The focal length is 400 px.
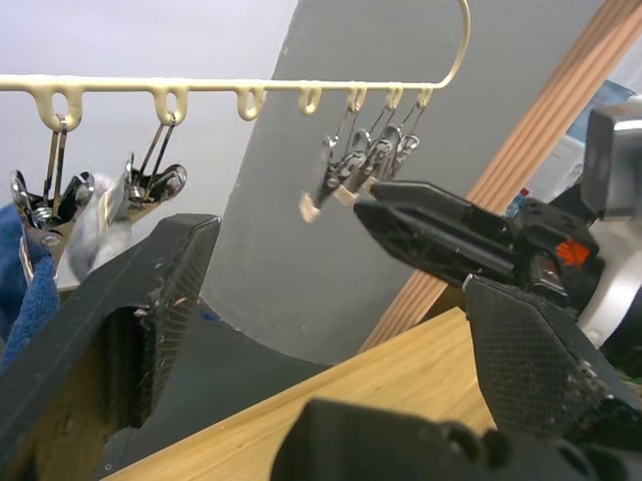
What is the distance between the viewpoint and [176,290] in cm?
6.8

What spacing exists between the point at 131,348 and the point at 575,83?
64.9 centimetres

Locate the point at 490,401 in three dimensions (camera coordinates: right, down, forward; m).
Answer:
(0.037, 0.035, 0.084)

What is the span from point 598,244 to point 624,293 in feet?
0.063

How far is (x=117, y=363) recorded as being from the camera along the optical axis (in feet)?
0.203

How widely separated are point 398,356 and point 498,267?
1.238 ft

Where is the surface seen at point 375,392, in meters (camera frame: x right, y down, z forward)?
(0.065, 0.173, 0.445)

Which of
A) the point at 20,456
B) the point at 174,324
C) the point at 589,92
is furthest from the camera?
the point at 589,92

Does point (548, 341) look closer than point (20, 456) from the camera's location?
No

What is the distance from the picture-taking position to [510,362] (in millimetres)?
79

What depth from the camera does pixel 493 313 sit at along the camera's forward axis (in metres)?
0.089

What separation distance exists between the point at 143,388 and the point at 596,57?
2.120 feet

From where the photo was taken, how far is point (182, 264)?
0.232 ft

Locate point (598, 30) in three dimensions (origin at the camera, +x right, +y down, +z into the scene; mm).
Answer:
(364, -271, 505)

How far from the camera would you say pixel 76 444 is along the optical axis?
55 millimetres

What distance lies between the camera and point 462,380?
0.484m

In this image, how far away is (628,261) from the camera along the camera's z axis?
13.4 centimetres

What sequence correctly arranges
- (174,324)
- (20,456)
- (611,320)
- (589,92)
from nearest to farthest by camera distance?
(20,456) → (174,324) → (611,320) → (589,92)

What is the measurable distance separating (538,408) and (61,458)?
0.076 meters

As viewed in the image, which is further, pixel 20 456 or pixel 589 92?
pixel 589 92

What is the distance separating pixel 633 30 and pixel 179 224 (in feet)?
2.055

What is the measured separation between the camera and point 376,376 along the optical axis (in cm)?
46.7

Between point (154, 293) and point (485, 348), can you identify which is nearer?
point (154, 293)
